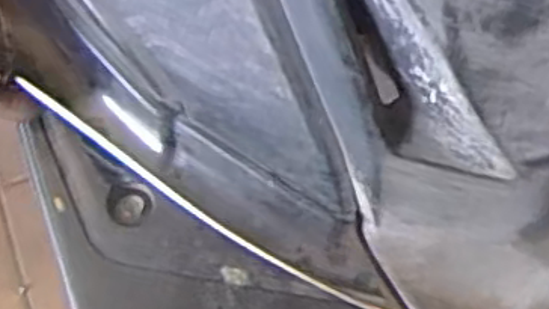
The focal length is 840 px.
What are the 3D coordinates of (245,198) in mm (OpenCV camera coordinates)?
(-13, 20, 384)

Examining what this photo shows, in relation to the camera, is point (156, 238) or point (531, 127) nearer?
point (531, 127)

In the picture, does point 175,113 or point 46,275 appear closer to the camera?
point 175,113

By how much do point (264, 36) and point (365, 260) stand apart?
129mm

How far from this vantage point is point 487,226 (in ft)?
1.214

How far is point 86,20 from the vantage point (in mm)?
370

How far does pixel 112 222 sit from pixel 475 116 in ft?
0.565

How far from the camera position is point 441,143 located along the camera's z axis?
324 mm

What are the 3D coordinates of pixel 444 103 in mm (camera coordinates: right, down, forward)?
(61, -18, 302)

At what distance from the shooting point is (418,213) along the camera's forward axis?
1.194 feet

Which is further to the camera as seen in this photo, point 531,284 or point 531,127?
point 531,284

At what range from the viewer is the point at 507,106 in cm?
29.1

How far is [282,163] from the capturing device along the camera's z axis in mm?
363

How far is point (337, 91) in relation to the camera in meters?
0.302

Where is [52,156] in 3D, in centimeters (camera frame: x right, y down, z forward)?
(-10.2, 0.1, 38.8)

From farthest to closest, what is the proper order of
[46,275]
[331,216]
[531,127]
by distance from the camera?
[46,275] > [331,216] > [531,127]

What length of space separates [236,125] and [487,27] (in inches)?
5.10

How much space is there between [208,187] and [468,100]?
0.142 meters

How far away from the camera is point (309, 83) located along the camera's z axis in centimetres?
30.9

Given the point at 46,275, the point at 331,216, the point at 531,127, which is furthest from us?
the point at 46,275

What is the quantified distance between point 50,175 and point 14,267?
366 millimetres

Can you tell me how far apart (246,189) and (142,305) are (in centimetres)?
6.9

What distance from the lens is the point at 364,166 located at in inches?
13.12
